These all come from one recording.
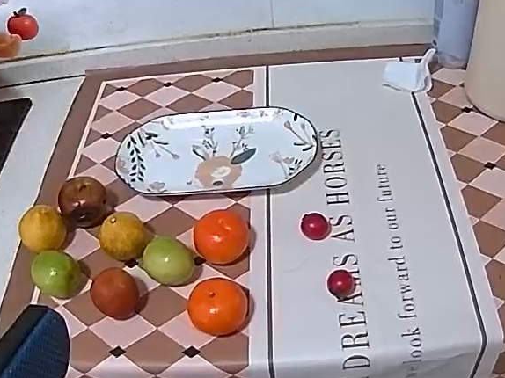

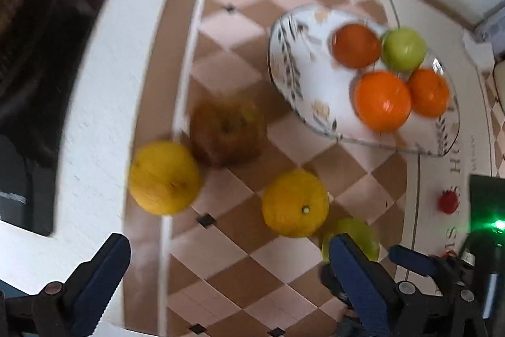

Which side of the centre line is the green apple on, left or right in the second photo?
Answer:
right
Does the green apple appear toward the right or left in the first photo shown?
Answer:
left
